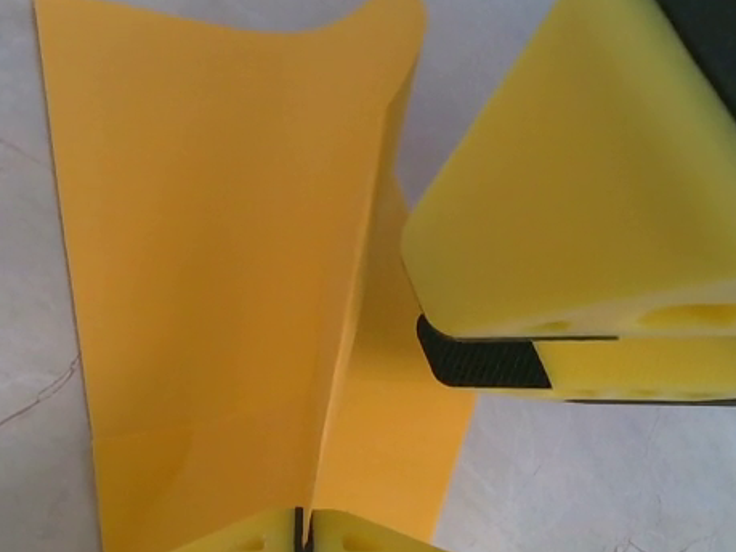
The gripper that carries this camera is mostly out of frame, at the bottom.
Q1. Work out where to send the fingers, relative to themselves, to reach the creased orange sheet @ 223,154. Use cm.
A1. left 1.8, up 3.9, forward 7.9

